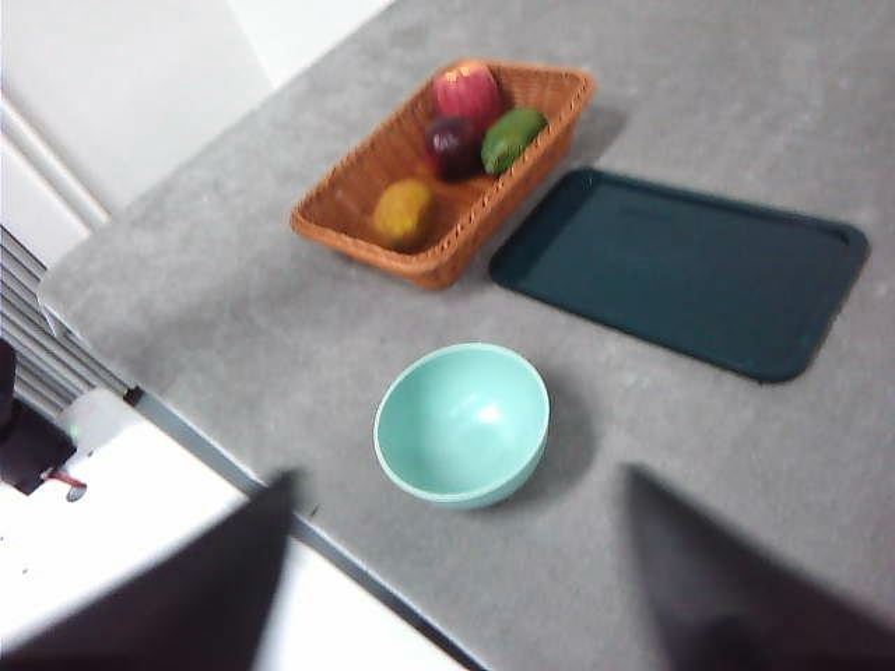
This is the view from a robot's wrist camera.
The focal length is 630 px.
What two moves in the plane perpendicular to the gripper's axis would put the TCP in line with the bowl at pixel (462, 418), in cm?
It's 0.2 cm to the right and 15.4 cm down in the gripper's frame.

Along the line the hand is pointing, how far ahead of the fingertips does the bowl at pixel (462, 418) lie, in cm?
About 30.5 cm along the axis.

